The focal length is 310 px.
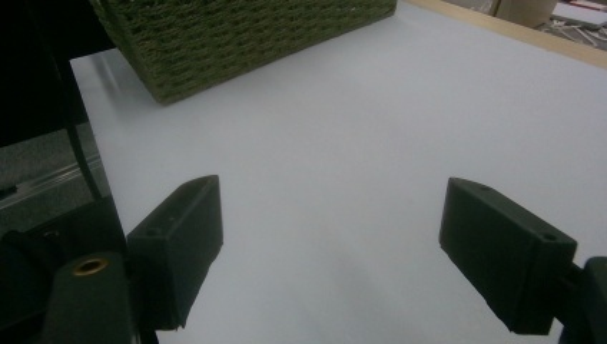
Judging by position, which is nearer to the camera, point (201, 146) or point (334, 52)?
point (201, 146)

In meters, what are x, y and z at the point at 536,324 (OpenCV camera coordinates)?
(0.052, 0.034, 0.068)

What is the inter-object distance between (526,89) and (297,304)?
0.324 meters

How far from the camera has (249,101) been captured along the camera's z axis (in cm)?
34.6

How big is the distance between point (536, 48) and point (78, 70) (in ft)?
1.960

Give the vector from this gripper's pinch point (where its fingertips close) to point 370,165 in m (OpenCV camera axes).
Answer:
(0.049, -0.012, 0.156)

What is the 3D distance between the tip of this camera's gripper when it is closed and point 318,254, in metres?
0.114

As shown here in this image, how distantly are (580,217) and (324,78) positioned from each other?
0.881 feet

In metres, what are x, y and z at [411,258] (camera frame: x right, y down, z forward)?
(0.073, 0.058, 0.209)

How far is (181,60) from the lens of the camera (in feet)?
1.095

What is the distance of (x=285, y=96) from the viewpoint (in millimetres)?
347

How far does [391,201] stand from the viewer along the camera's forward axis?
241mm

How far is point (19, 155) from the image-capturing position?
1256 millimetres

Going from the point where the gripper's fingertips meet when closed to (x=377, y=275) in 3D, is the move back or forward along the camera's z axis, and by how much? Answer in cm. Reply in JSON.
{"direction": "forward", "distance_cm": 9.0}

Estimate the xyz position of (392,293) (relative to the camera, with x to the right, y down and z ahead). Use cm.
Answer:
(5.6, 7.6, 19.4)

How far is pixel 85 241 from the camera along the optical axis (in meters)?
0.309

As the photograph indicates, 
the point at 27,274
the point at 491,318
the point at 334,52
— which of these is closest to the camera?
the point at 491,318

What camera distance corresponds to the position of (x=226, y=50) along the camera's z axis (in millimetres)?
358

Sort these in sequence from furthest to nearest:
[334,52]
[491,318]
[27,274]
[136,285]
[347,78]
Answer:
[334,52], [347,78], [27,274], [491,318], [136,285]

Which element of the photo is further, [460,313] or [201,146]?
[201,146]

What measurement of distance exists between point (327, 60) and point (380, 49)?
2.92 inches

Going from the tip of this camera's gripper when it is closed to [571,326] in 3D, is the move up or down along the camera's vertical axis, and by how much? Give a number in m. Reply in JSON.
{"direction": "down", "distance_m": 0.024}

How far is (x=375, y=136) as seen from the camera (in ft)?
0.962

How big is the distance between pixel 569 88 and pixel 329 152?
0.268m

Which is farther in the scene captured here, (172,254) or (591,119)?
(591,119)

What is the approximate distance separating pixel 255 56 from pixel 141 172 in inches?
7.76

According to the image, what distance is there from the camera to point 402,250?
0.213 meters
